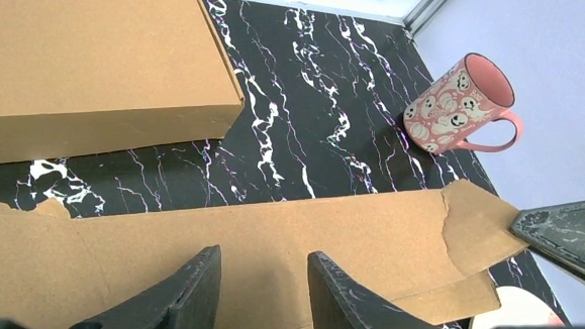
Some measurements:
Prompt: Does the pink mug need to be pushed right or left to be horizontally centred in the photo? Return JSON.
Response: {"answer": "left"}

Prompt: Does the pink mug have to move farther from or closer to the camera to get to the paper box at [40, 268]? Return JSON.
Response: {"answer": "closer"}

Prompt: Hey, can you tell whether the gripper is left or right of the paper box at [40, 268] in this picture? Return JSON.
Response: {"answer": "right"}

